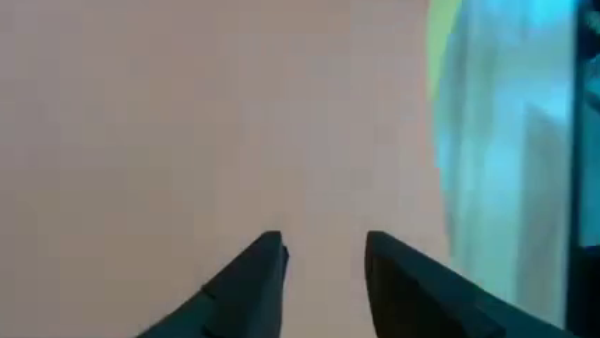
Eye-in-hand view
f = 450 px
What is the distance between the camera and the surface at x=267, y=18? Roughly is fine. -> 169 millimeters
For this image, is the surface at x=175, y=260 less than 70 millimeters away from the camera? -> no
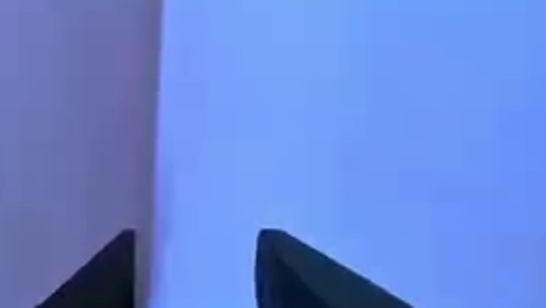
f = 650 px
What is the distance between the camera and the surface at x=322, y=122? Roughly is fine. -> 197 millimeters
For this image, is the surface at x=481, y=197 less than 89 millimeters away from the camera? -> no
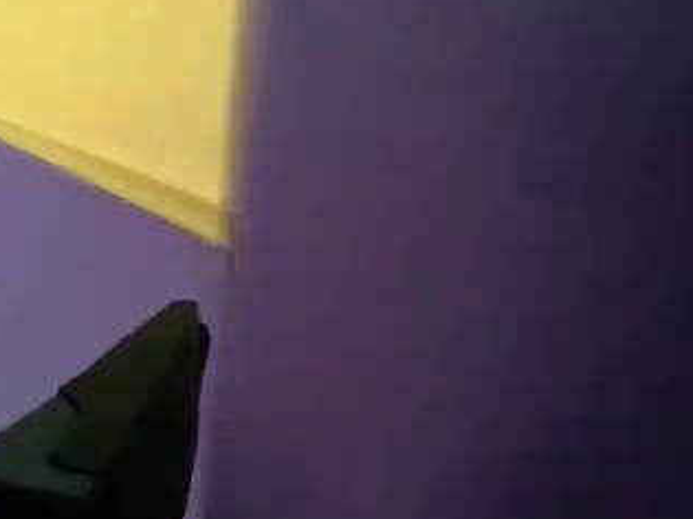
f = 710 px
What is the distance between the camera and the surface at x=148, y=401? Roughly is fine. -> 70 millimeters
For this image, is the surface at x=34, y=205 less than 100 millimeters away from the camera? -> no
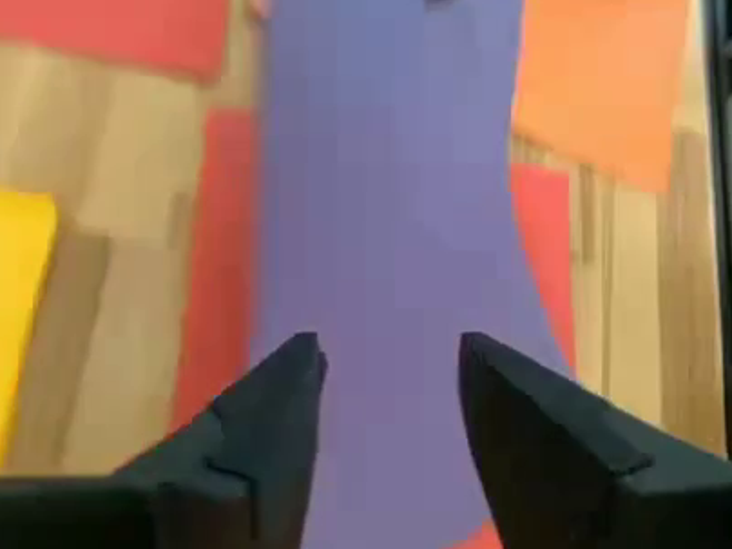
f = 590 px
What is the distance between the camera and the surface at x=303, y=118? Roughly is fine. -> 335 millimeters
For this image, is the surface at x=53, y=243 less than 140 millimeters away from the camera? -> no
